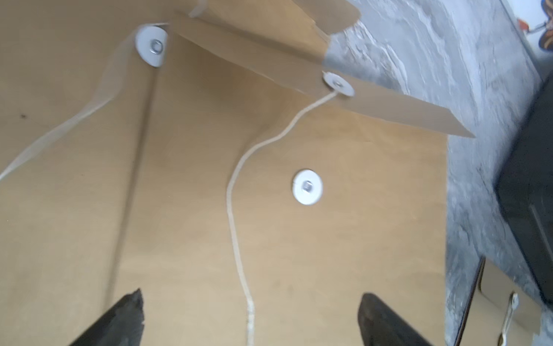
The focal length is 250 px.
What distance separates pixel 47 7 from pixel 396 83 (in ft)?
0.977

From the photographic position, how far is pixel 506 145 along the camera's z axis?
0.412 meters

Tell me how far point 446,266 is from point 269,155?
29.7 cm

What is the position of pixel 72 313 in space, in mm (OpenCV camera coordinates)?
(-125, 80, 140)

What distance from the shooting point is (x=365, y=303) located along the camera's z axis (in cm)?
9.7

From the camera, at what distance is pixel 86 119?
0.138 m

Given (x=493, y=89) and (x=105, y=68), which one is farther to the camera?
(x=493, y=89)

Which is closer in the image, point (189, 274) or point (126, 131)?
point (126, 131)

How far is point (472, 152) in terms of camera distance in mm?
364

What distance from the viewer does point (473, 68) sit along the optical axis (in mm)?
353

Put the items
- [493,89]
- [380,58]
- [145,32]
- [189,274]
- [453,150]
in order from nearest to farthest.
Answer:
[145,32], [189,274], [380,58], [453,150], [493,89]

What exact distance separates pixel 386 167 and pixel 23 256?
297 mm

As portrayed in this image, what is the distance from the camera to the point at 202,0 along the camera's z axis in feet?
0.551

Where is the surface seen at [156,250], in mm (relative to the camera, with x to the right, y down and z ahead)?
(-83, 50, 163)

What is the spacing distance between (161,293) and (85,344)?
109 mm

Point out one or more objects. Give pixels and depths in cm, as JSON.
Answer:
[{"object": "white button", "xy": [306, 187], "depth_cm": 22.1}]

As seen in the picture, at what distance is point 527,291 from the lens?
1.582 ft

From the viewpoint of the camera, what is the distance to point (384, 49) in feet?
0.875
